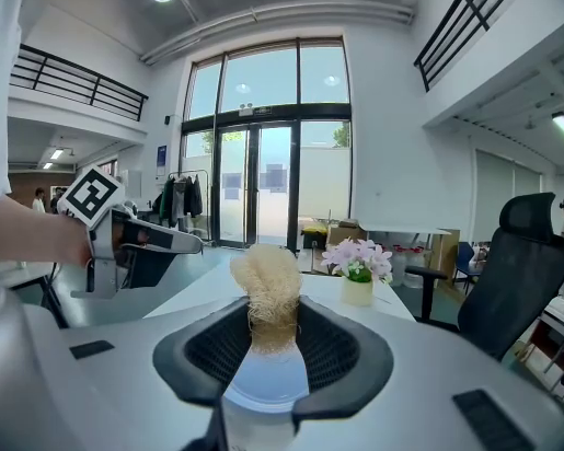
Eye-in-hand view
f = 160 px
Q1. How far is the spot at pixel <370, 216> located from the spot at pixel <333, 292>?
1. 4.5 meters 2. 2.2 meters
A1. 2.

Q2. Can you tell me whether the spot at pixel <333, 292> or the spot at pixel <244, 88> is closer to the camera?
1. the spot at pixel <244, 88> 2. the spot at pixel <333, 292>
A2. 2.

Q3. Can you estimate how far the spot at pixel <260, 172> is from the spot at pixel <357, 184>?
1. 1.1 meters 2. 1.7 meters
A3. 2.

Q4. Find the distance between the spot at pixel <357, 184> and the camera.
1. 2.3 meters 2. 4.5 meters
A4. 1.

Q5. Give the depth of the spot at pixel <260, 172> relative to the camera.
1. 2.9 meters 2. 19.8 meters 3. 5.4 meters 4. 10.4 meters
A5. 1.

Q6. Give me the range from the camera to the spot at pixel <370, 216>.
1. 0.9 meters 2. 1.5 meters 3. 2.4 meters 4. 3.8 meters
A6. 3.

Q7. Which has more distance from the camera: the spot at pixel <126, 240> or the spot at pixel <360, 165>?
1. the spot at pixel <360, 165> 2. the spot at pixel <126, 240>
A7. 1.

